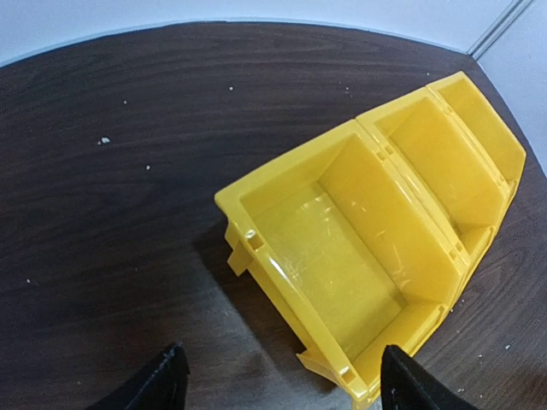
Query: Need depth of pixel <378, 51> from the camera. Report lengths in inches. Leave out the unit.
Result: 15.2
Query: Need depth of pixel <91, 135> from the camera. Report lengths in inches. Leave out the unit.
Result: 8.9
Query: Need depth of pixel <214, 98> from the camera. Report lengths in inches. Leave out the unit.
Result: 10.7
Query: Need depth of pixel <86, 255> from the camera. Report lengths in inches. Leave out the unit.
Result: 7.5
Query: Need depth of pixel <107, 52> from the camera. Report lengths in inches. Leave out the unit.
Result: 10.4
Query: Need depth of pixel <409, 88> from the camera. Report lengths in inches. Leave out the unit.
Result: 14.5
